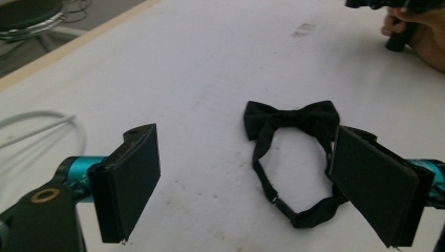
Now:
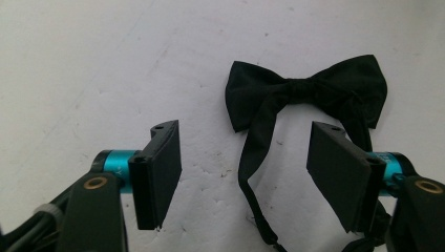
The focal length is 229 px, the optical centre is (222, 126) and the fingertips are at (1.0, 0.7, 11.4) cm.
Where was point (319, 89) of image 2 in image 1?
[299, 116]
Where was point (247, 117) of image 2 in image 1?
[255, 130]
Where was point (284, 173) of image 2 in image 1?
[281, 165]
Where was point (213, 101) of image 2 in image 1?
[234, 123]
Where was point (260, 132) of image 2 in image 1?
[264, 137]
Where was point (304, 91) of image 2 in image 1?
[291, 117]
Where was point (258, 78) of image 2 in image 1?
[263, 110]
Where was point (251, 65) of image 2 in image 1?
[259, 103]
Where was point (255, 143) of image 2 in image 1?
[260, 143]
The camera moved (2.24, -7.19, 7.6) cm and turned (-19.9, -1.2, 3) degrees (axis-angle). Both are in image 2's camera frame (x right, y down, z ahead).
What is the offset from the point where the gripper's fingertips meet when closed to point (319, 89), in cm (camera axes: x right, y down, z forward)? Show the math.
Match in image 1: (299, 116)
Lens distortion: small
With the camera's turn undone = (299, 116) rotated by (19.9, 1.2, -3) degrees = (308, 26)
Disparity in y = 26 - 89 = -63 px
Pixels from centre = 26 - 126 = -100 px
Depth = (focal length · move down - pixels from centre · move ahead) / disparity = (229 · (-7.19) - (-100) · 7.6) / (-63) = (-1646.51 - (-760)) / (-63) = -886.51 / (-63) = 14.1 cm
Right of the camera = (x - centre x) · depth / focal length = (319 - 222) · 14.1 / 229 = 6.0 cm
Down from the camera = (y - centre y) · depth / focal length = (89 - 126) · 14.1 / 229 = -2.3 cm
From the fingertips = (right, down, depth) - fingertips = (6.0, -2.3, 14.1) - (1.0, 0.7, 11.4) = (5.0, -3.0, 2.7) cm
If I closed now, would that point be between the fingertips? no
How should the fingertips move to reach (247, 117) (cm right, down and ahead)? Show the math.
Match in image 1: (255, 130)
Lens distortion: small
With the camera's turn undone = (255, 130) rotated by (19.9, 1.2, -3) degrees = (260, 45)
Disparity in y = 45 - 117 = -72 px
Pixels from centre = 45 - 126 = -81 px
Depth = (focal length · move down - pixels from centre · move ahead) / disparity = (229 · (-7.19) - (-81) · 7.6) / (-72) = (-1646.51 - (-615.6)) / (-72) = -1030.91 / (-72) = 14.3 cm
Right of the camera = (x - centre x) · depth / focal length = (247 - 222) · 14.3 / 229 = 1.6 cm
Down from the camera = (y - centre y) · depth / focal length = (117 - 126) · 14.3 / 229 = -0.6 cm
From the fingertips = (right, down, depth) - fingertips = (1.6, -0.6, 14.3) - (1.0, 0.7, 11.4) = (0.6, -1.3, 2.9) cm
If I closed now, would that point be between the fingertips? no
